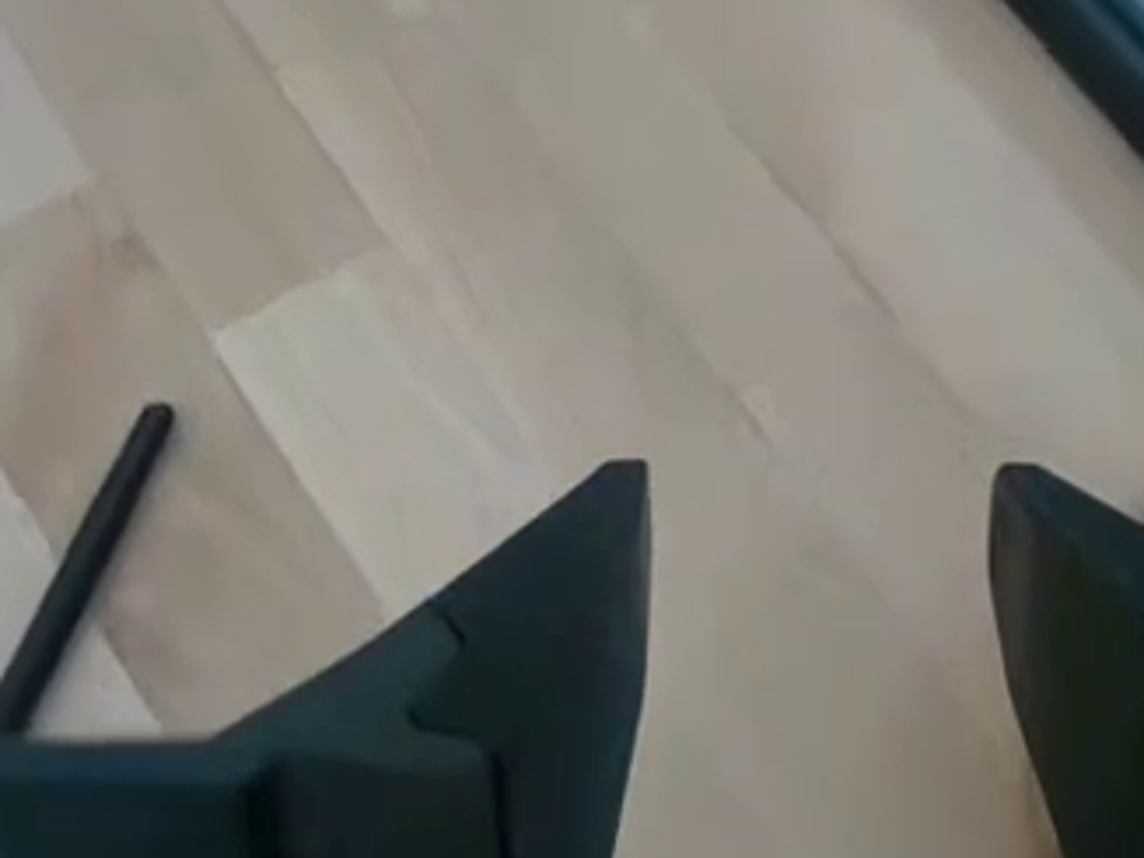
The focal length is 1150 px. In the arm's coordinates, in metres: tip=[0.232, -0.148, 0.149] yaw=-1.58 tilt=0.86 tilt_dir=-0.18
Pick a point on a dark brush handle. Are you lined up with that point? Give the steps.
Dark brush handle: pixel (75, 572)
Going straight down, the gripper lands at: (633, 753)
Error right in the image ≈ -0.115 m
Error up in the image ≈ 0.030 m
Image right, in the arm's axes = (cos(yaw), sin(yaw)) = (cos(-1.58), sin(-1.58)) = (-0.009, -1.000)
Image up, in the arm's axes = (-sin(yaw), cos(yaw)) = (1.000, -0.009)
Move = error right × image right + error up × image up = -0.115 × (-0.009, -1.000) + 0.030 × (1.000, -0.009) = (0.031, 0.115) m
New position = tip + move = (0.232, -0.148) + (0.031, 0.115) = (0.263, -0.033) m
Length of the move = √(0.031² + 0.115²) = 0.119 m
Lined up (within 0.02 m)? 0.119 ≥ 0.02, so no
